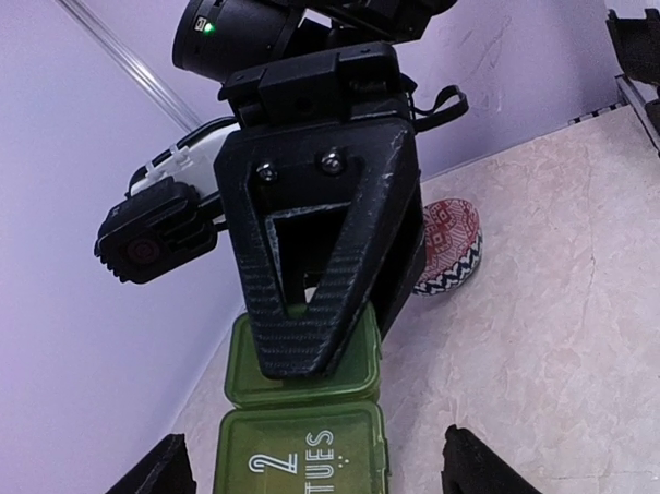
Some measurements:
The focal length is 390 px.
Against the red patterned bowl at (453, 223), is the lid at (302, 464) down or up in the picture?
down
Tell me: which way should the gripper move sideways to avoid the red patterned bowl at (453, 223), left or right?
left
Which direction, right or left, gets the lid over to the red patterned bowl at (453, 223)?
right
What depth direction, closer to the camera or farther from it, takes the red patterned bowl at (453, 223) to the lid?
closer
